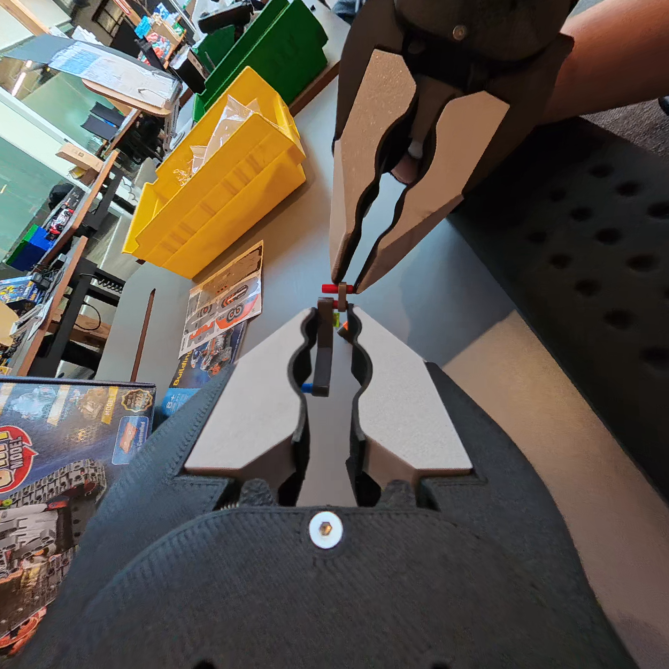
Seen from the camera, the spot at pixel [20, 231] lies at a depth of 376.8 cm.
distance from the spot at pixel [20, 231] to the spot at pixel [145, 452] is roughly 575.0 cm
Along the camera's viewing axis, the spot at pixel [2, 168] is 400.0 cm out.
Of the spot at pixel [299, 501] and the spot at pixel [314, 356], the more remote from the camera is the spot at pixel [314, 356].
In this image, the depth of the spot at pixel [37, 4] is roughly 453.2 cm.
